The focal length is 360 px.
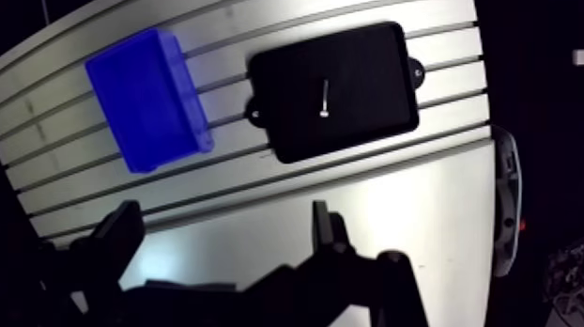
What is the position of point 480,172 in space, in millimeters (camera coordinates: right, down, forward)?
(290, 13, 502)

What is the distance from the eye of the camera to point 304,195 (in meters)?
0.510

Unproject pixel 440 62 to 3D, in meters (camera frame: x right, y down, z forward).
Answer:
(0.207, -0.141, 0.456)

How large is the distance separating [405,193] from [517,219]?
219 millimetres

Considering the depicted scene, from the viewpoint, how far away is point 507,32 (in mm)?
1192

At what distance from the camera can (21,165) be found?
48.4 cm

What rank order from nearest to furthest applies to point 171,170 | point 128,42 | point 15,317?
point 15,317, point 128,42, point 171,170

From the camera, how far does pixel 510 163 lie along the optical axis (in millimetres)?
492

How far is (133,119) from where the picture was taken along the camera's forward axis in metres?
0.454

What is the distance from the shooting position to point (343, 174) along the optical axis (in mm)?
511

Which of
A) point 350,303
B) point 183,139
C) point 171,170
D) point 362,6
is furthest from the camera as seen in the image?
point 171,170

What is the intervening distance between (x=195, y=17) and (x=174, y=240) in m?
0.330

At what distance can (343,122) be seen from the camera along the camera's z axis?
0.476 meters

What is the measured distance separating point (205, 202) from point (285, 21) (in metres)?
0.281

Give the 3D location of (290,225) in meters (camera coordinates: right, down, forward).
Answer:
(-0.002, 0.091, 0.527)

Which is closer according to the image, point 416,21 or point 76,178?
point 416,21

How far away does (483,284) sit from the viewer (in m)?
0.592

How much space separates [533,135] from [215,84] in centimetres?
169.3

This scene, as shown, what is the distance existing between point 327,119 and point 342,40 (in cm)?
10.6

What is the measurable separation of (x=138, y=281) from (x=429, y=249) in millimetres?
499

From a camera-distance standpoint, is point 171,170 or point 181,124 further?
point 171,170

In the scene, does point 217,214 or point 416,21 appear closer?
point 416,21

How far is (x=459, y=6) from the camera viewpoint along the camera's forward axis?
42.1 centimetres
